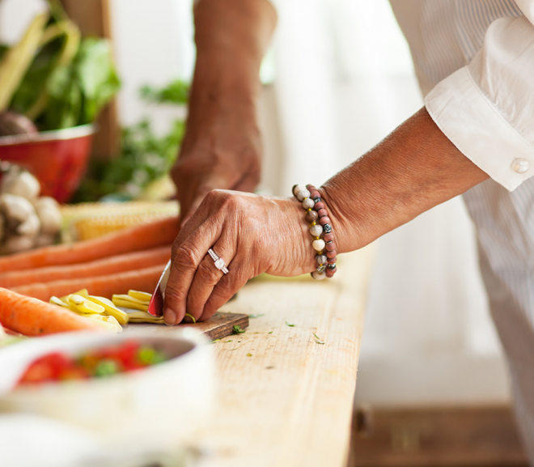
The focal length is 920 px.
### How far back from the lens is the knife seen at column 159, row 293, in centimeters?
The knife seen at column 159, row 293 sits 66.1 cm from the camera.

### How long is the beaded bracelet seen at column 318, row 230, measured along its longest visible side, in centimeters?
Judging from the image, the beaded bracelet seen at column 318, row 230 is about 6.7 cm long.

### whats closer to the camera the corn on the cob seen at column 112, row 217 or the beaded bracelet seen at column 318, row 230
Of the corn on the cob seen at column 112, row 217 and the beaded bracelet seen at column 318, row 230, the lower depth value goes to the beaded bracelet.

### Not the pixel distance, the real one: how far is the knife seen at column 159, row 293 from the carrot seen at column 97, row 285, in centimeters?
The estimated distance from the carrot seen at column 97, row 285 to the knife seen at column 159, row 293 is 12.3 cm.

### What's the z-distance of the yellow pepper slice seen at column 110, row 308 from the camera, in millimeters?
The yellow pepper slice seen at column 110, row 308 is at a depth of 660 mm.

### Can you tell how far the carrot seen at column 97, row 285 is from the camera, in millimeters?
In camera coordinates, the carrot seen at column 97, row 285 has a depth of 766 mm.

